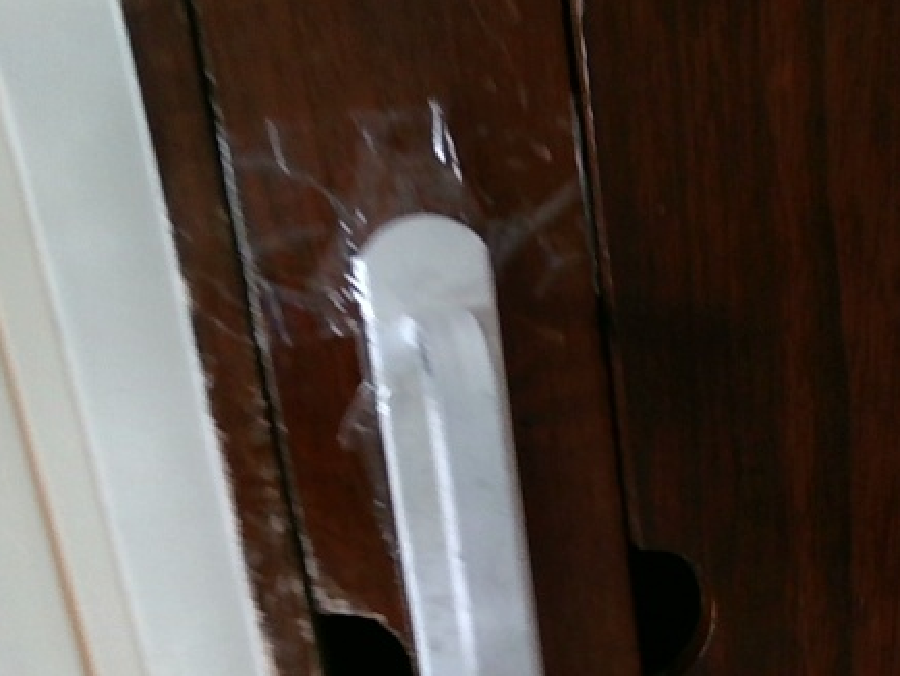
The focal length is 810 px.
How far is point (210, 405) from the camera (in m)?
0.181
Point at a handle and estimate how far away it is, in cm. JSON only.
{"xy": [457, 544], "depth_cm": 19.0}
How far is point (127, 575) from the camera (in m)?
0.199
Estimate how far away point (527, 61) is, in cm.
18.2
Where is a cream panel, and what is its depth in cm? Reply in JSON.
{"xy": [13, 438], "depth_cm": 18.6}
